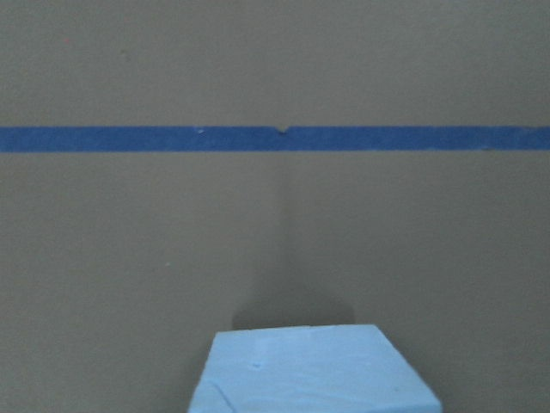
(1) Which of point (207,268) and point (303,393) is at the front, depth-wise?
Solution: Point (303,393)
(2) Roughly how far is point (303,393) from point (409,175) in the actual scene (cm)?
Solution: 10.1 cm
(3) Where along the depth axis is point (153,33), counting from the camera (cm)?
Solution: 15.9 cm
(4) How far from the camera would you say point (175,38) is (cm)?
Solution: 16.0 cm
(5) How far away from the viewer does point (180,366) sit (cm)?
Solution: 16.3 cm
